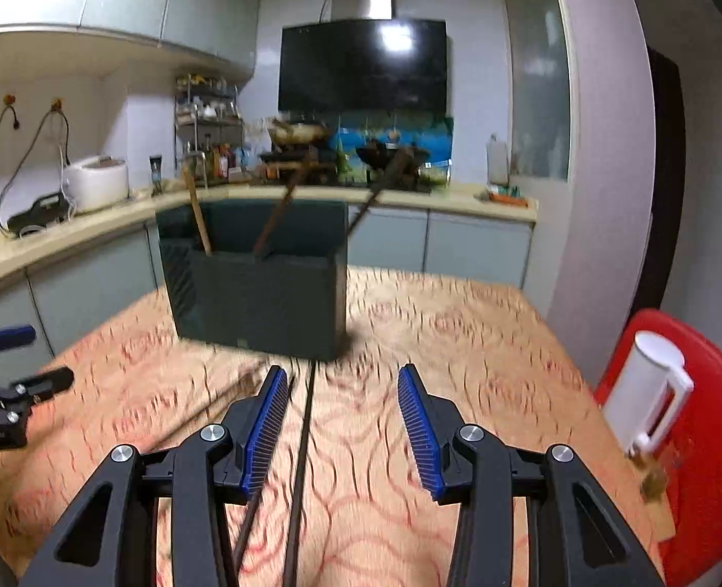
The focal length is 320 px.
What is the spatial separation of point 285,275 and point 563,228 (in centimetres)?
79.5

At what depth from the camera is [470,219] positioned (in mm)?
1021

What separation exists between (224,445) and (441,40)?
65.93 inches

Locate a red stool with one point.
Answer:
[714, 453]

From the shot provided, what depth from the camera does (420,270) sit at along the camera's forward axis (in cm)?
113.1

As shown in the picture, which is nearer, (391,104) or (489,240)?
(489,240)

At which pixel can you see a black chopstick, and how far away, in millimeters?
[299,475], 197 millimeters

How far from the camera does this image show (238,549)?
133 mm

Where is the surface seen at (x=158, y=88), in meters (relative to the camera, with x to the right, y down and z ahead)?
(-0.909, -0.954, 0.989)

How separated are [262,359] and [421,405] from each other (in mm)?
265

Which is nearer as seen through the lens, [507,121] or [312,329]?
[312,329]

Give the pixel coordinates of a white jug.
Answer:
(647, 391)

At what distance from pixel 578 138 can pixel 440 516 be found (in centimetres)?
88.2

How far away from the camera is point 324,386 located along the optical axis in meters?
0.294

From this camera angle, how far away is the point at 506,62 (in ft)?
3.814

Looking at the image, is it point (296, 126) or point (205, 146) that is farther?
point (205, 146)

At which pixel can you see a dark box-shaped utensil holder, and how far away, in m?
(259, 289), 0.299 m

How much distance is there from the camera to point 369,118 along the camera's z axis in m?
1.441

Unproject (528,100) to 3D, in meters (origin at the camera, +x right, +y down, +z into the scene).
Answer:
(0.716, -0.808, 1.004)

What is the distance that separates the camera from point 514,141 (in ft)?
4.166

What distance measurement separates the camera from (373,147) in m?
1.126
